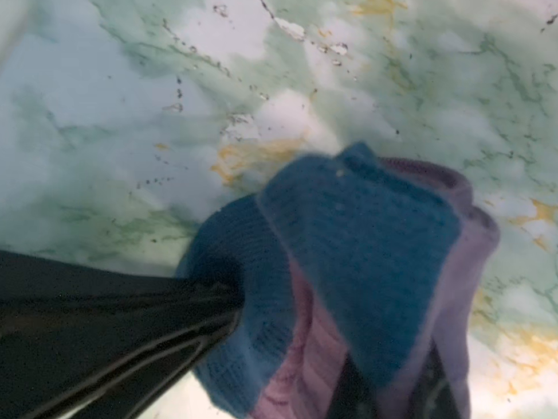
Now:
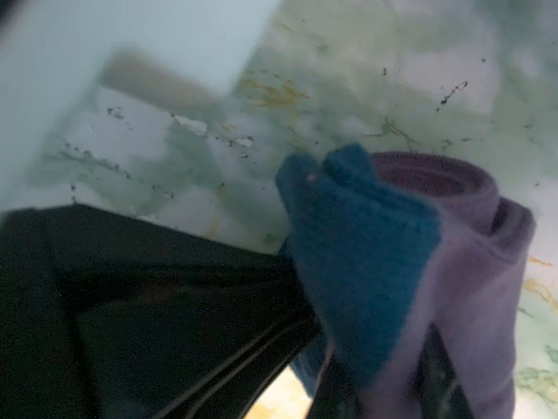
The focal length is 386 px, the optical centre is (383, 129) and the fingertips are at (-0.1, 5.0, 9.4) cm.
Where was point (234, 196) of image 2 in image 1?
[325, 104]
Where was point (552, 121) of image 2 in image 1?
out of view
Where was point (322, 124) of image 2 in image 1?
[417, 37]
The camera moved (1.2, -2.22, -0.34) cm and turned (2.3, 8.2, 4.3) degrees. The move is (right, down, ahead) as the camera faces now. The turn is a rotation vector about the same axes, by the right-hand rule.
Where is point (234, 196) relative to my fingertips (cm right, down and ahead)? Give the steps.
In image 1: (325, 104)
Lens distortion: small
With the camera's turn undone = (325, 104) rotated by (-2.3, -8.2, -4.3) degrees = (266, 126)
Disparity in y = 126 − 196 = -70 px
Pixels from centre = 126 − 129 = -3 px
Depth = (focal length × move down − pixels from centre × move ahead) / disparity = (386 × (-2.22) − (-3) × (-0.34)) / (-70) = (-856.92 − 1.02) / (-70) = -857.94 / (-70) = 12.3 cm
Right of the camera = (x − centre x) × depth / focal length = (234 − 383) × 12.3 / 386 = -4.7 cm
Down from the camera = (y − centre y) × depth / focal length = (196 − 129) × 12.3 / 386 = 2.1 cm
From the fingertips = (right, down, depth) − fingertips = (-4.7, 2.1, 12.3) − (-0.1, 5.0, 9.4) = (-4.6, -2.9, 2.9) cm
Between the fingers? no
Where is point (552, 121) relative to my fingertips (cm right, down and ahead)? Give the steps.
In image 1: out of view, so can't triangulate
Depth ≈ 14.4 cm
Right of the camera = (x − centre x) × depth / focal length = (552 − 383) × 14.4 / 386 = 6.3 cm
Down from the camera = (y − centre y) × depth / focal length = (121 − 129) × 14.4 / 386 = -0.3 cm
From the fingertips = (right, down, depth) − fingertips = (6.3, -0.3, 14.4) − (-0.1, 5.0, 9.4) = (6.4, -5.3, 5.0) cm
Between the fingers? no
